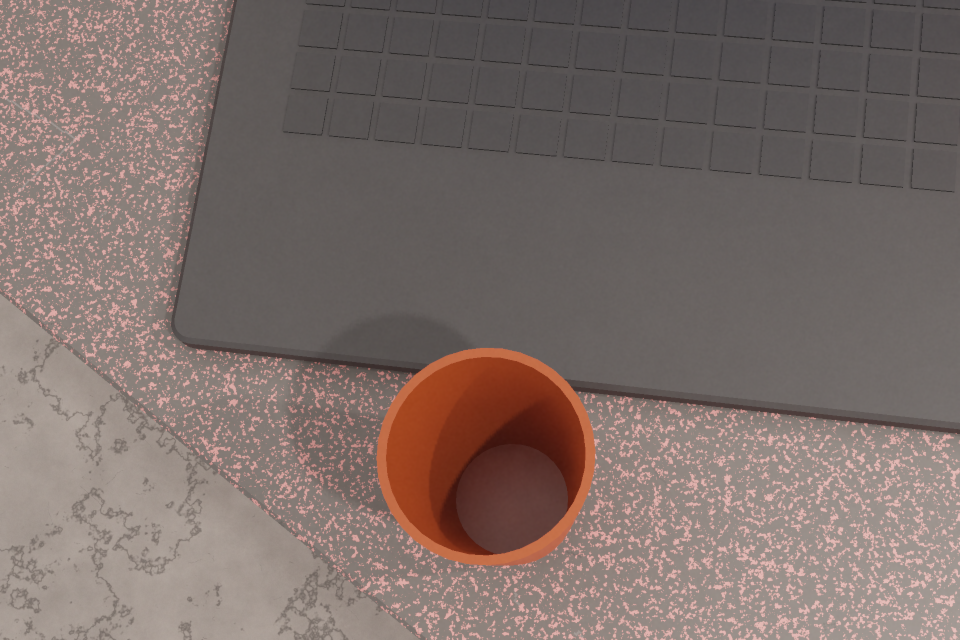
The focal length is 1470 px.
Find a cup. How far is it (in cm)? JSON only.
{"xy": [486, 457], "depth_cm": 55.9}
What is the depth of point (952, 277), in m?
0.550
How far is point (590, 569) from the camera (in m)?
0.548
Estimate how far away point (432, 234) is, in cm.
57.7
